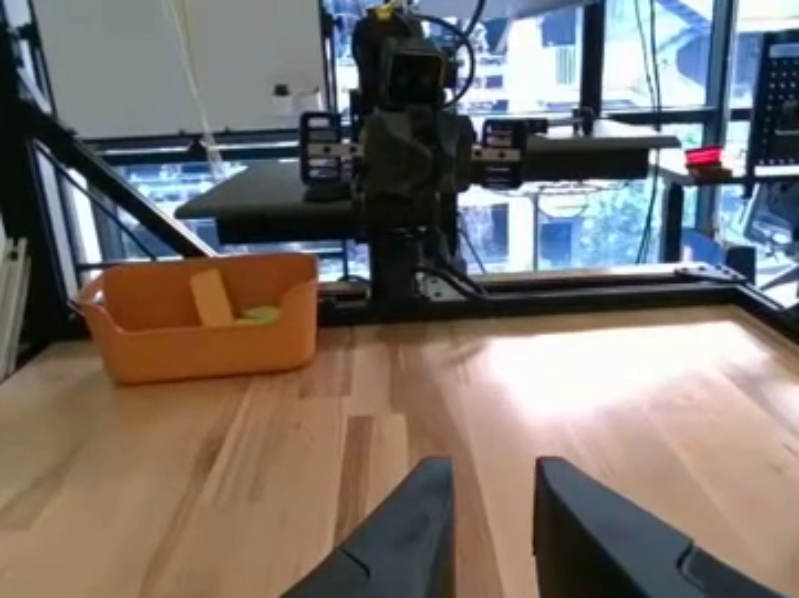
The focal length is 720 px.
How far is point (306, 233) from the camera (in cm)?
110.7
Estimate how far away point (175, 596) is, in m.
0.359
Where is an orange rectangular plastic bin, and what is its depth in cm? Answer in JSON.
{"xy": [158, 346], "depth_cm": 60.0}
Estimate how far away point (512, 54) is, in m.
3.461
